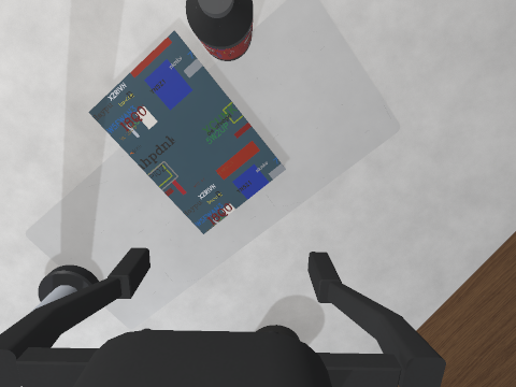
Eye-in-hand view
Shift the hand to face the book: how much over and up or down? Measure in centimeters.
7.6 to the left and 3.6 up
Shift needed to aim at the bottle, excluding any forward motion? Measure in centimeters.
1.5 to the left and 14.4 up
gripper pushed 52 centimeters where it points... still short of the book? Answer yes or no.
no
With respect to the gripper, is the spot at pixel (138, 135) located on the left or on the right?
left
How far apart are the fingertips and the spot at pixel (405, 6)? Measure in centimeters. Just the number.
40.8
In the wrist-mounted camera's frame, is an up or a down shift needed to point at the spot at pixel (138, 135)?
up
How far must you still advance to be level with the spot at pixel (138, 135)? Measure in centimeters. Just the number.
27.8
